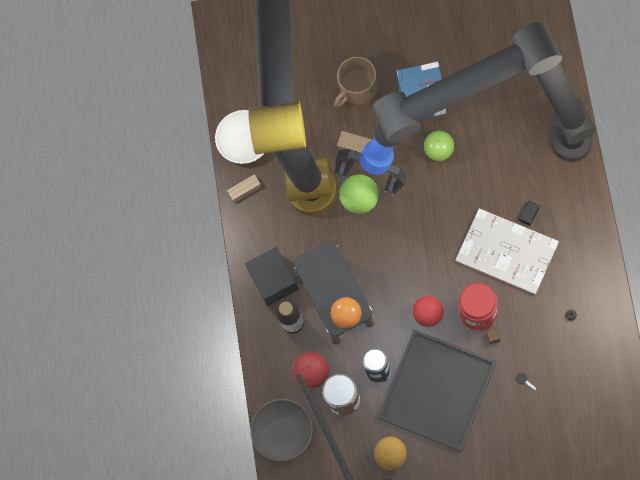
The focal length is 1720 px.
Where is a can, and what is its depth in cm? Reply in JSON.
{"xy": [341, 394], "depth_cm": 372.6}
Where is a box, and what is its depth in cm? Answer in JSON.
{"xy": [271, 276], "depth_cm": 386.1}
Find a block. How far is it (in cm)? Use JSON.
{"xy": [244, 188], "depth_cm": 396.7}
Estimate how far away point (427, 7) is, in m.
4.070
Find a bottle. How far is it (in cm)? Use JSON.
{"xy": [290, 317], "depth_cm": 377.9}
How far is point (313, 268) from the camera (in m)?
3.805
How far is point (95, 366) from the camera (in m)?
4.735
